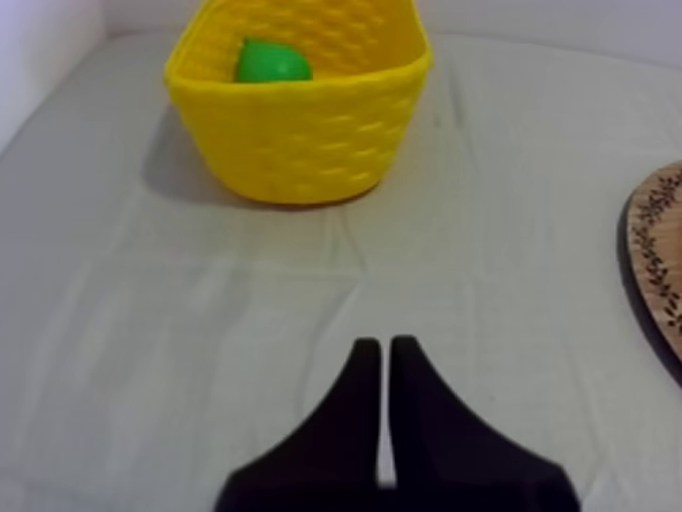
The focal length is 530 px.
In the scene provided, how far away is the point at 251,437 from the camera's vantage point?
286 mm

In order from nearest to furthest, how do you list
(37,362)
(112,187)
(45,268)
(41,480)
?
(41,480), (37,362), (45,268), (112,187)

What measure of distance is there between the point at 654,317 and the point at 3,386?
0.458 meters

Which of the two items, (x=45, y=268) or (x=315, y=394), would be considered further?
(x=45, y=268)

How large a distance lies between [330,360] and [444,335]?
7.5 centimetres

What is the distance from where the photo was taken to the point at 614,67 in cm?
60.4

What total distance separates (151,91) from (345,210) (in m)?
0.303

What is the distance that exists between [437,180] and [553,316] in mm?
160

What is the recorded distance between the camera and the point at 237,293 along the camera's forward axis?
360 millimetres

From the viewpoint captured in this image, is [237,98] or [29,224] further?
[29,224]

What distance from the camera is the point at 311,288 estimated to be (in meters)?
0.362

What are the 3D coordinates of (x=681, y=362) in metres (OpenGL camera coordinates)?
(0.225, -0.071, -0.291)

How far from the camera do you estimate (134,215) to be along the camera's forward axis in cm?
41.8

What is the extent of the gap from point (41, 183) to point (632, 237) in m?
0.534

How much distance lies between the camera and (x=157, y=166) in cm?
46.1

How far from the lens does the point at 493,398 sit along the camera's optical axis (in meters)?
0.298

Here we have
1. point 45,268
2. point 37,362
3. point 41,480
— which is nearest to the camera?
point 41,480

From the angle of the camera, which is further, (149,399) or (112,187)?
(112,187)

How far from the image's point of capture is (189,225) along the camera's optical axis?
0.409m

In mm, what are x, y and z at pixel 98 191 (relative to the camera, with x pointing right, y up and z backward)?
(-222, 59, -442)

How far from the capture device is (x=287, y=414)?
0.296 metres

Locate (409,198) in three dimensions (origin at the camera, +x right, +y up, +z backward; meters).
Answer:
(0.055, 0.047, -0.425)

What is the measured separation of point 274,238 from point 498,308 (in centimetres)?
17.2
